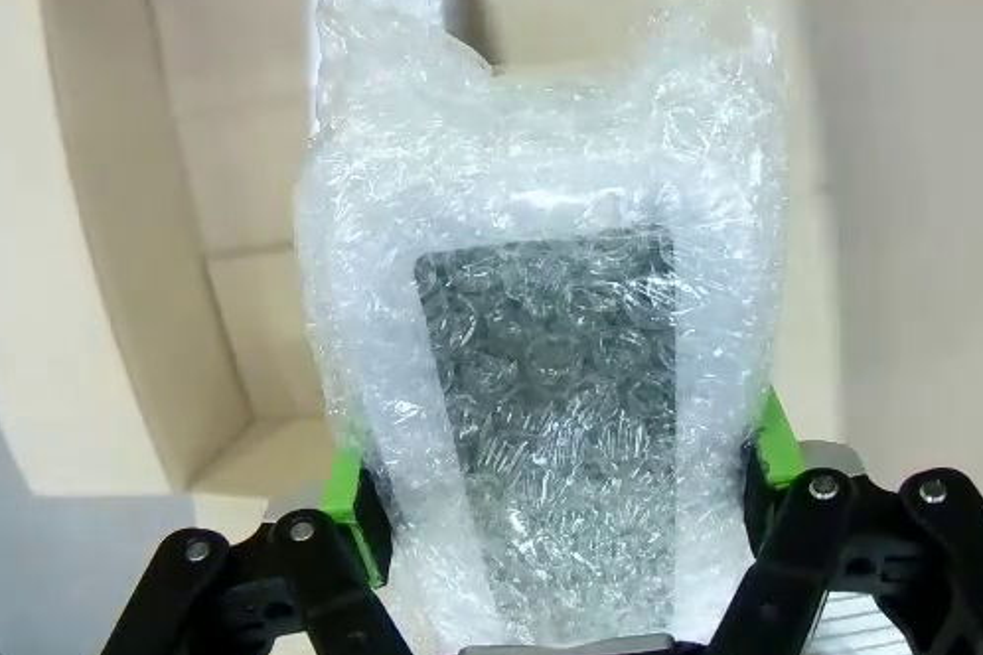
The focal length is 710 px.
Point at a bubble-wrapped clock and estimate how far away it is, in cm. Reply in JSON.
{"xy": [551, 373], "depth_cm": 11.5}
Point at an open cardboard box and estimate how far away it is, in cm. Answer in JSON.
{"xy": [109, 257], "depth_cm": 36.6}
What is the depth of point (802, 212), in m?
0.28
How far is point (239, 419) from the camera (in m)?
0.47
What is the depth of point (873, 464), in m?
0.42
